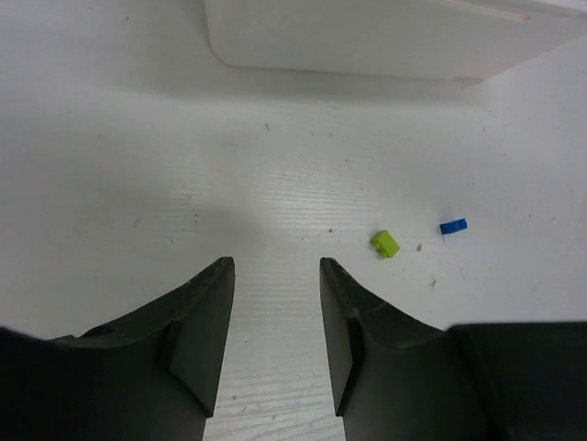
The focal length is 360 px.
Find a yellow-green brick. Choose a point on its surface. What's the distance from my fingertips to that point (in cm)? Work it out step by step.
Where the fingertips would meet: at (281, 264), depth ~ 14.9 cm
Yellow-green brick: at (383, 243), depth ~ 22.9 cm
Ahead = object depth - fingertip depth = 22.9 - 14.9 = 8.0 cm
Right of the fingertips ~ 6.2 cm
Down from the fingertips ~ -0.5 cm
Distance = sqrt(ahead**2 + right**2 + down**2) = sqrt(8.0**2 + 6.2**2 + (-0.5)**2) = 10.1 cm
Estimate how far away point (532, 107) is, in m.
0.328
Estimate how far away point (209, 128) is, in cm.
20.0
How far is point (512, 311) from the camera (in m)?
0.278
